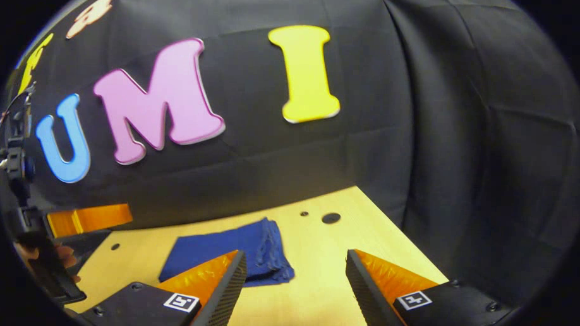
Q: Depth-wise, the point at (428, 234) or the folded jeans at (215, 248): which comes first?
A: The folded jeans at (215, 248) is the nearer one.
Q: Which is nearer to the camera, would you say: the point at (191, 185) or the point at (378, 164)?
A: The point at (191, 185) is in front.
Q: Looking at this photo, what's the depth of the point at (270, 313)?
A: It's about 28.0 centimeters away.
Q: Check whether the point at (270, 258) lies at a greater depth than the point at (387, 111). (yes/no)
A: no
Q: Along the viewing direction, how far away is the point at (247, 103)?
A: About 48.7 centimeters from the camera.
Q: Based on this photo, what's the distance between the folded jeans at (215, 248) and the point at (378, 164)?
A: It comes to 58.2 centimeters.
